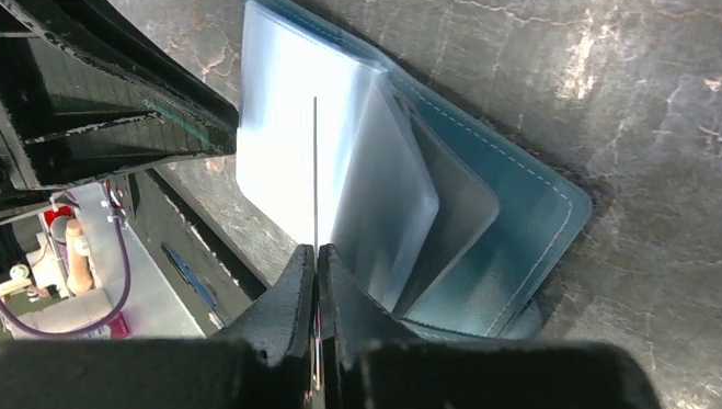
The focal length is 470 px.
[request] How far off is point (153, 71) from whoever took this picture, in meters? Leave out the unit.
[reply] 0.181
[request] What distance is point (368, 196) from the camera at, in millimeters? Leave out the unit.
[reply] 165
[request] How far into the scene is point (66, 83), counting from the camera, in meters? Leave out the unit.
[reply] 0.166
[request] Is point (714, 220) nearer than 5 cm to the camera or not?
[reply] No
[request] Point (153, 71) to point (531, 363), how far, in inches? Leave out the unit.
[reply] 7.3
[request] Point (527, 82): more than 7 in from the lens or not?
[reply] No
